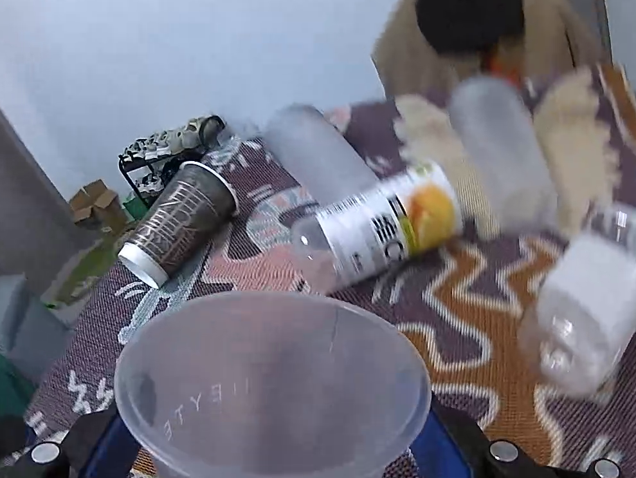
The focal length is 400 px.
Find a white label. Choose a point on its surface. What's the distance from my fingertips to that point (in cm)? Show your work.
Where the fingertips would meet: at (275, 376), depth: about 12.9 cm
White label: at (377, 229), depth: about 27.7 cm
Ahead = object depth - fingertip depth = 27.7 - 12.9 = 14.8 cm
Right of the fingertips: about 7.5 cm
Down from the fingertips: about -6.4 cm
Total distance = sqrt(ahead^2 + right^2 + down^2) = sqrt(14.8^2 + 7.5^2 + (-6.4)^2) = 17.8 cm
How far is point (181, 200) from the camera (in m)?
0.424
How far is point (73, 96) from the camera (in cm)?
202.9
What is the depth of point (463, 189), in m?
0.341
